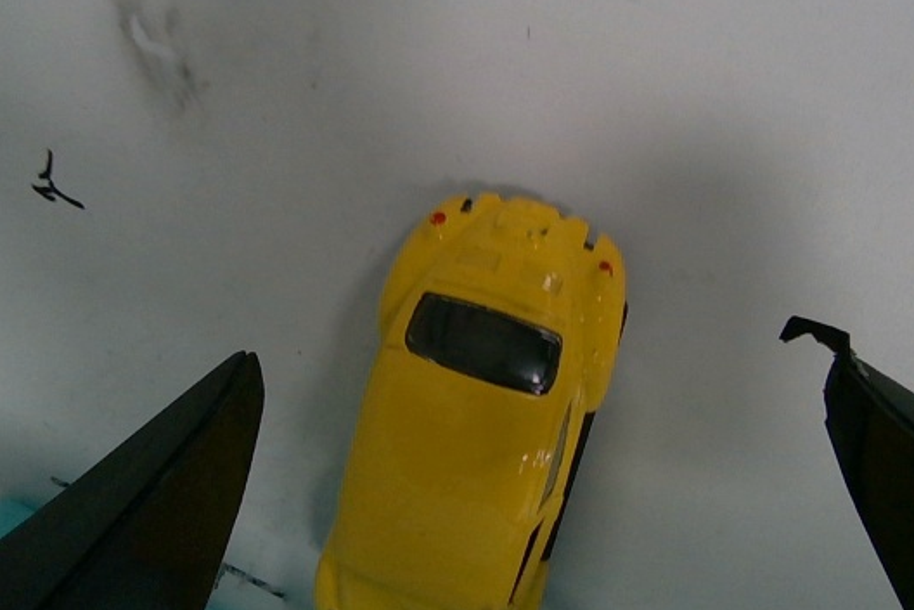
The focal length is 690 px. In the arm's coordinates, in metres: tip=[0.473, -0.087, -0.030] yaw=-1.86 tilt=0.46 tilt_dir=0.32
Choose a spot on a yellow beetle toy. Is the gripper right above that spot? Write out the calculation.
Yellow beetle toy: at (476, 435)
Where the gripper would land: (542, 327)
Error right in the image ≈ -0.009 m
Error up in the image ≈ -0.017 m
Image right, in the arm's axes = (cos(yaw), sin(yaw)) = (cos(-1.86), sin(-1.86)) = (-0.285, -0.958)
Image up, in the arm's axes = (-sin(yaw), cos(yaw)) = (0.958, -0.285)
Move = error right × image right + error up × image up = -0.009 × (-0.285, -0.958) + (-0.017) × (0.958, -0.285) = (-0.014, 0.013) m
Goal = tip + move = (0.473, -0.087) + (-0.014, 0.013) = (0.459, -0.074) m
Length of the move = √((-0.014)² + 0.013²) = 0.019 m
Lined up (within 0.02 m)? 0.019 < 0.02, so yes
